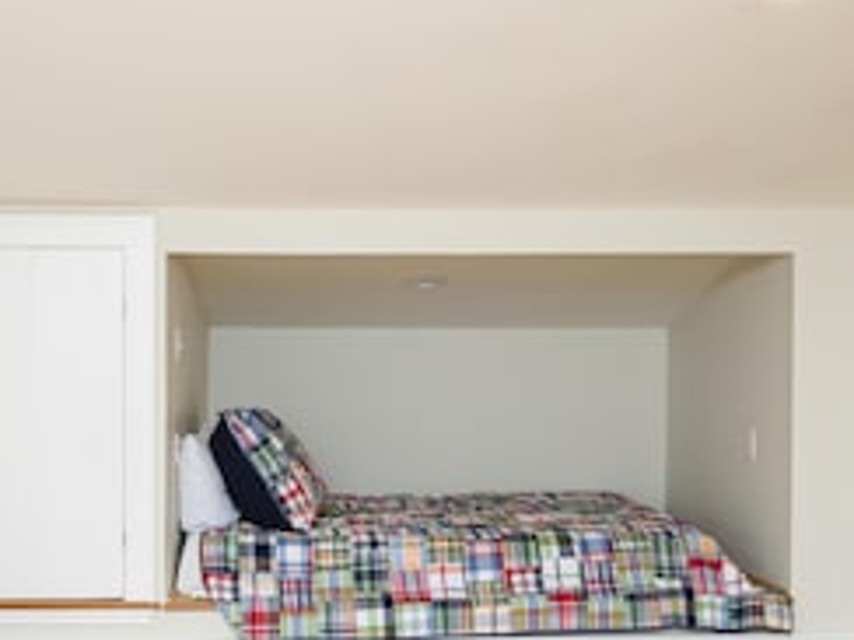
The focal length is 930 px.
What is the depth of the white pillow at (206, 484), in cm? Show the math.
Endpoints: (195, 433), (210, 531)
Actual span ≈ 35.8 cm
Span in pixels = √((210 - 195)² + (531 - 433)²) = 99 px
Distance = focal length · actual span / span in pixels = 930 · 35.8 / 99 = 336.3 cm
